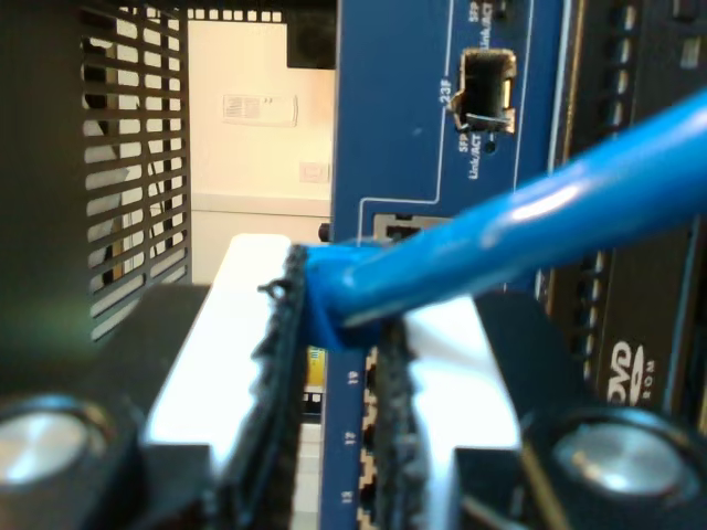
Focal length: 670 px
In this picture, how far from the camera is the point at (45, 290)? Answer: 320 millimetres
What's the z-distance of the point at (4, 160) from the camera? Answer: 282 millimetres
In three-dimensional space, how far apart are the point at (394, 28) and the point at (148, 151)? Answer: 337 millimetres
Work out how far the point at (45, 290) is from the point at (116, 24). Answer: 155 millimetres
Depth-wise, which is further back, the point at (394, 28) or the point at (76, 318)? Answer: the point at (76, 318)
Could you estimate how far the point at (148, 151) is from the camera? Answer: 434 millimetres
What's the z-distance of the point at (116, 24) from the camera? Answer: 374 millimetres
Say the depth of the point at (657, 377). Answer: 132 millimetres
